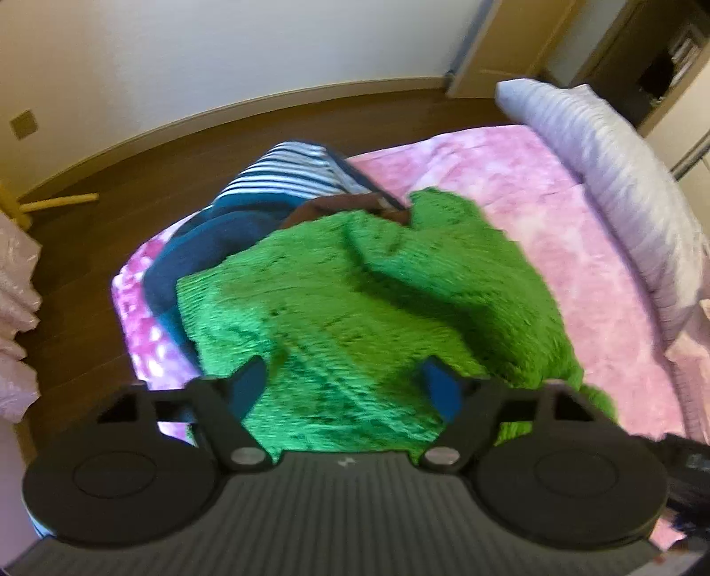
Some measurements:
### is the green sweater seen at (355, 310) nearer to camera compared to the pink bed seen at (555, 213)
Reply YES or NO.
YES

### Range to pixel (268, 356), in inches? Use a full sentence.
The distance between the lens and pixel (268, 356) is 5.9 inches.

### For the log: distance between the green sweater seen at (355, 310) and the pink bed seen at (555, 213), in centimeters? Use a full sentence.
A straight line from the green sweater seen at (355, 310) to the pink bed seen at (555, 213) would be 49.0 centimeters long.

